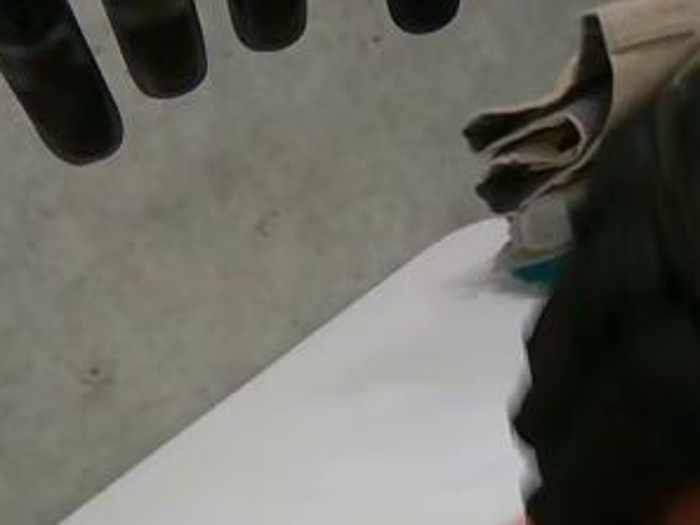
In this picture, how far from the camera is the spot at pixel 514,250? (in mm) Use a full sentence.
The camera is separated from the spot at pixel 514,250 by 660 millimetres.

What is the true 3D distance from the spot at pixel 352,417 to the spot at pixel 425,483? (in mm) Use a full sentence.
Between the spot at pixel 352,417 and the spot at pixel 425,483, the distance is 142 millimetres.

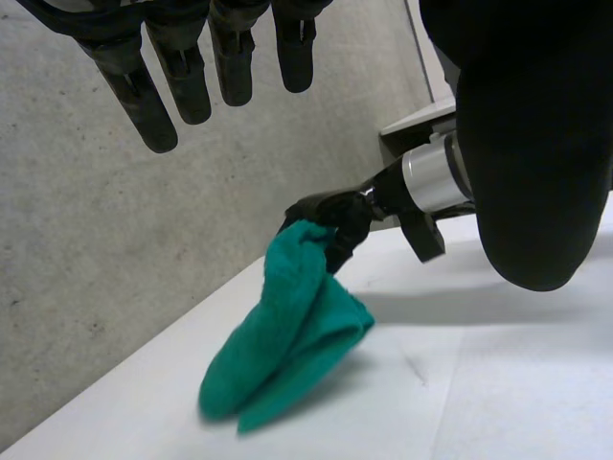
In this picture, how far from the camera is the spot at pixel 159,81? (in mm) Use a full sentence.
The camera is separated from the spot at pixel 159,81 by 780 millimetres.

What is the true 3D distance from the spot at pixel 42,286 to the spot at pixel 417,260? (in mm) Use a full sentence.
Between the spot at pixel 42,286 and the spot at pixel 417,260, the distance is 565 millimetres.

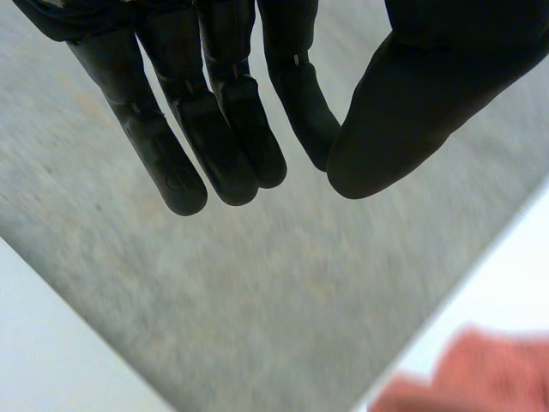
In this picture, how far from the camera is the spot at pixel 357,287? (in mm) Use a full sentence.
The camera is separated from the spot at pixel 357,287 by 495 millimetres.

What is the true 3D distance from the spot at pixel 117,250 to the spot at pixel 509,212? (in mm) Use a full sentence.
Between the spot at pixel 117,250 and the spot at pixel 509,212, the distance is 591 millimetres.

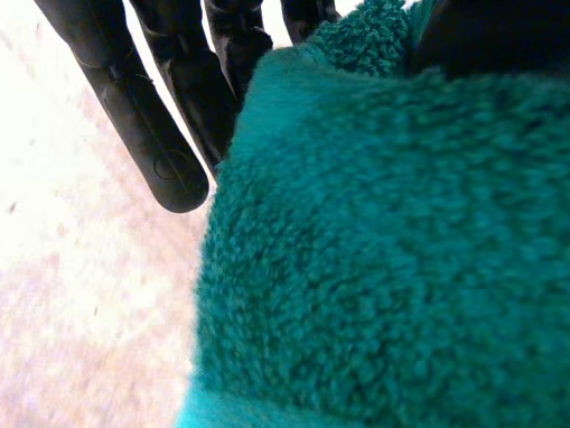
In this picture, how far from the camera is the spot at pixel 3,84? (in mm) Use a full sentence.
The camera is separated from the spot at pixel 3,84 by 598 millimetres.

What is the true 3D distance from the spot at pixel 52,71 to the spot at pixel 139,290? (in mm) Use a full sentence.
Between the spot at pixel 52,71 and the spot at pixel 139,290, the distance is 332 millimetres.

